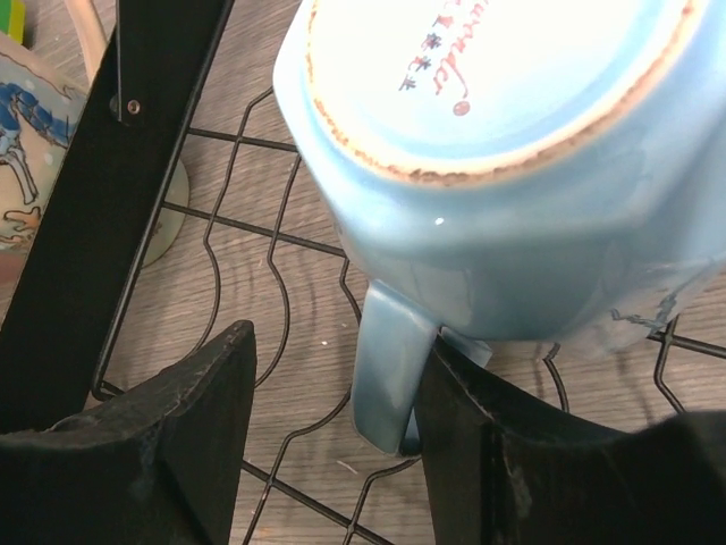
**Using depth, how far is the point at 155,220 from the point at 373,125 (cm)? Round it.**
18cm.

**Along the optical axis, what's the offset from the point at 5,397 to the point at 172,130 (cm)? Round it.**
4cm.

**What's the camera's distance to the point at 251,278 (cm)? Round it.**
23cm.

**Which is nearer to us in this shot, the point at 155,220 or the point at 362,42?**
The point at 362,42.

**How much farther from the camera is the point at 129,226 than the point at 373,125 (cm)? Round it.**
14cm.

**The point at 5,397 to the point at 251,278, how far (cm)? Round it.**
11cm.

